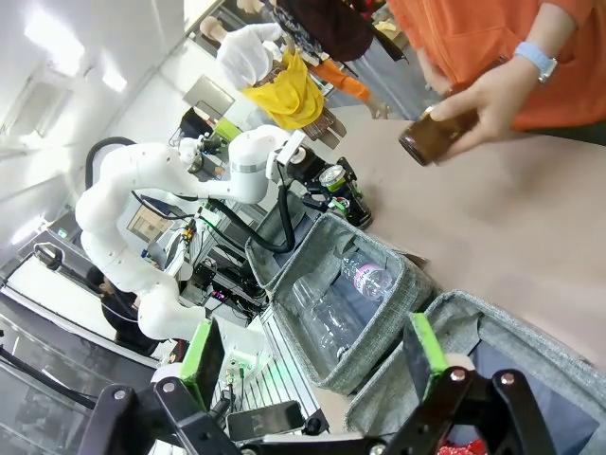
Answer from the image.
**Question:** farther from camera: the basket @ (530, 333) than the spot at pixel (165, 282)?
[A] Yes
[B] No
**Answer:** B

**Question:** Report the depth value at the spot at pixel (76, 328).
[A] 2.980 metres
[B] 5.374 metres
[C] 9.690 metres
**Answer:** A

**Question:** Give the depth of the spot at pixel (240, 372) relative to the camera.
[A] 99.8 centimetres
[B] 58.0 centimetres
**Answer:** A

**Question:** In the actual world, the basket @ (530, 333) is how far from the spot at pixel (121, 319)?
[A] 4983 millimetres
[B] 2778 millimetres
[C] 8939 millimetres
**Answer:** B

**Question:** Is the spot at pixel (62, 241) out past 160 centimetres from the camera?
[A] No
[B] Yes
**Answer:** B

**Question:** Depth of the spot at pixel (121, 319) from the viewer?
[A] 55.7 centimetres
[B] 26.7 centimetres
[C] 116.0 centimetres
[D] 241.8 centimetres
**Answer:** D

